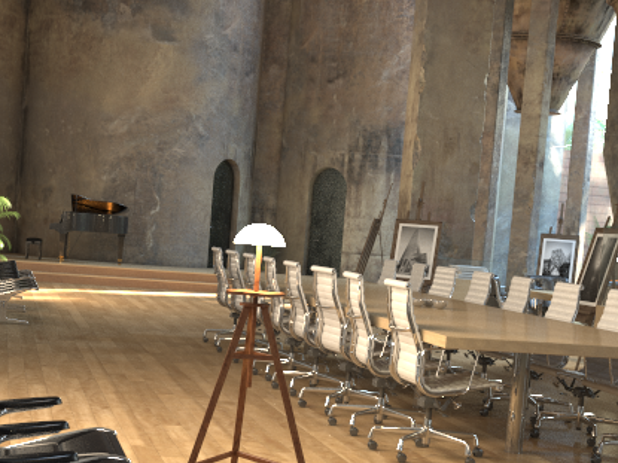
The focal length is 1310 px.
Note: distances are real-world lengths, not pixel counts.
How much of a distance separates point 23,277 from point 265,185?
41.2 feet

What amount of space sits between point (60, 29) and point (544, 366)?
19.6 meters

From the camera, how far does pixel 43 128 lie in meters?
26.7

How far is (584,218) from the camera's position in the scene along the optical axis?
2552cm

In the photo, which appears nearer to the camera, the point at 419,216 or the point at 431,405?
the point at 431,405

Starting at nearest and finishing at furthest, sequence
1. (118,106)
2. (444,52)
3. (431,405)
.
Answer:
(431,405), (444,52), (118,106)

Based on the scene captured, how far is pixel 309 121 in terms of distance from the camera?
28.1 m

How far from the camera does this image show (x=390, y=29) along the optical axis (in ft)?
90.0

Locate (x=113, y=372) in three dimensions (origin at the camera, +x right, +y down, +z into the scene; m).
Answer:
(-1.59, 1.15, 10.51)

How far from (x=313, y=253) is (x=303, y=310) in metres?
17.9

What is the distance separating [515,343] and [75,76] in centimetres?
2040

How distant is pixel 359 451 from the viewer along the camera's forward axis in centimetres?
764

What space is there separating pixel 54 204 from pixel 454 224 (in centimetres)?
934

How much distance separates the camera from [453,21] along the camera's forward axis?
68.3ft

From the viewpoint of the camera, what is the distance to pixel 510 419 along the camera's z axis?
8074 mm

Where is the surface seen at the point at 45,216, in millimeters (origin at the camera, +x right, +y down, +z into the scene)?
(-5390, -300, 26599)

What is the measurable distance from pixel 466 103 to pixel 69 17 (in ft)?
31.0

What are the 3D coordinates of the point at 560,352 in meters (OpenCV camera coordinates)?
(1.37, 0.66, 7.19)

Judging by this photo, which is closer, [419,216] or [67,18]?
[419,216]

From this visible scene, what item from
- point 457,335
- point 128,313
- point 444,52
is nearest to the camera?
point 457,335

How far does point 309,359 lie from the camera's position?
12915 mm

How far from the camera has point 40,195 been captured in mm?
26696

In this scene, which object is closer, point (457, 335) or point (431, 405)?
point (457, 335)
